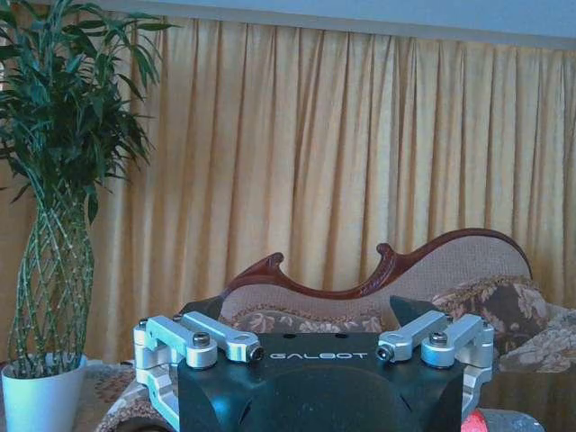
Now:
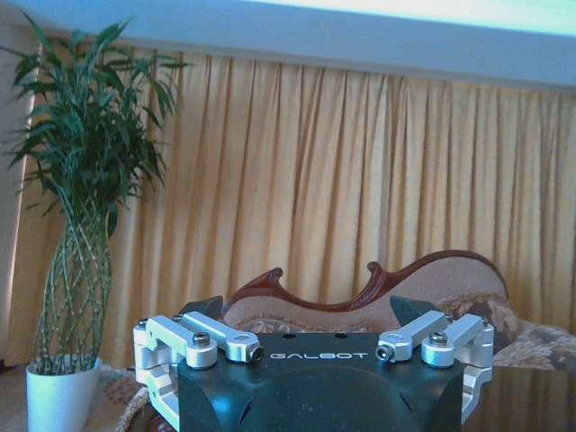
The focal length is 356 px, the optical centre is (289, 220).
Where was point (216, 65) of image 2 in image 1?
[204, 29]
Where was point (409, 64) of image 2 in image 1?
[420, 21]
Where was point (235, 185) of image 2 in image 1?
[229, 164]
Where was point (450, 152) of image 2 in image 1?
[464, 121]
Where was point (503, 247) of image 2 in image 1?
[522, 224]
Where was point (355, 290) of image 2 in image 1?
[362, 275]
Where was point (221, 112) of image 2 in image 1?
[212, 83]
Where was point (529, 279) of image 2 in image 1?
[550, 258]
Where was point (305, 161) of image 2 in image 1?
[305, 135]
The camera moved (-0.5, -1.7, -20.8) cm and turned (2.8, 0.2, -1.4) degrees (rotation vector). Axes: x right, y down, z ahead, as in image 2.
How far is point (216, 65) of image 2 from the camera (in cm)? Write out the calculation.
Same point in image 1: (204, 29)
Lens distortion: small
Corrected for the turn = (204, 29) rotated by (-2.8, -0.2, 1.4) degrees = (209, 49)
Parallax in y = 49 - 65 = -16 px
Pixels from centre = 49 - 220 = -171 px
Depth = (focal length * move down - pixels from centre * move ahead) / parallax = (356 * (-1.7) - (-171) * (-20.8)) / (-16) = (-605.2 - 3556.8) / (-16) = -4162 / (-16) = 260.1 cm
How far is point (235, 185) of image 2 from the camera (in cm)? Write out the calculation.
Same point in image 1: (229, 164)
Lens distortion: small
Corrected for the turn = (229, 164) rotated by (-2.8, -0.2, 1.4) degrees = (229, 180)
Parallax in x = 229 - 235 = -6 px, too small to triangulate
Depth ~ 256.6 cm
